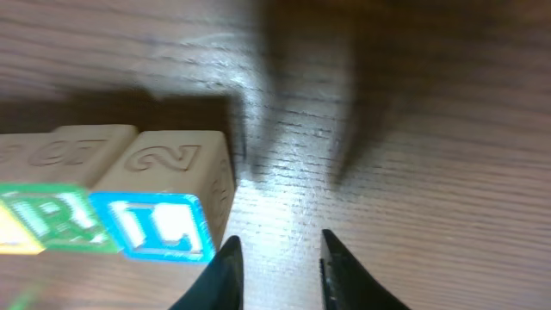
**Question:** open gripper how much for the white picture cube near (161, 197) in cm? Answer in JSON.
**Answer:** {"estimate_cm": 4.3}

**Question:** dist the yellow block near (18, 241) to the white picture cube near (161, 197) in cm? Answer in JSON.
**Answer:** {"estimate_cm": 6.1}

